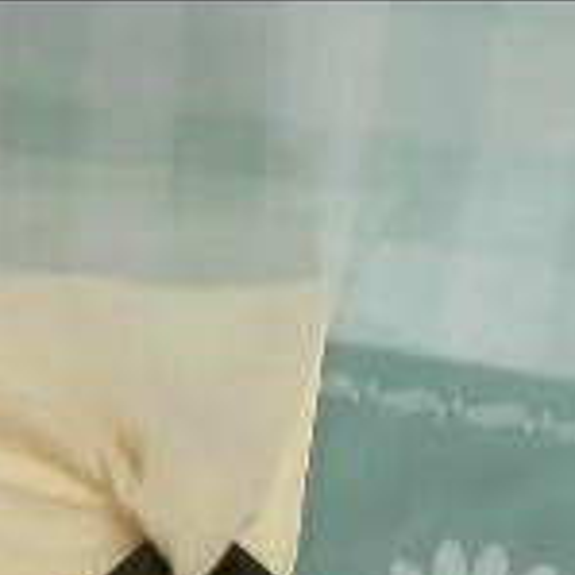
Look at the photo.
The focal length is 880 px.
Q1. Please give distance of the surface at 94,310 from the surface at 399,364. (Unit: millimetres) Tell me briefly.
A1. Straight line: 134 mm.

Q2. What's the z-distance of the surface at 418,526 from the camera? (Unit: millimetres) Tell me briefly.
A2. 389 mm.

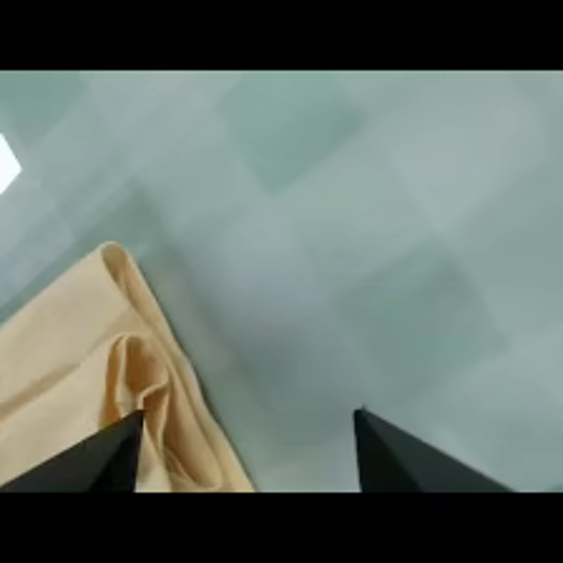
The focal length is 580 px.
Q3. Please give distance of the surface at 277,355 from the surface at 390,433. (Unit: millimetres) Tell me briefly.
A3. Straight line: 47 mm.

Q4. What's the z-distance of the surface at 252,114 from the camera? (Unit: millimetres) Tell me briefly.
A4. 198 mm.

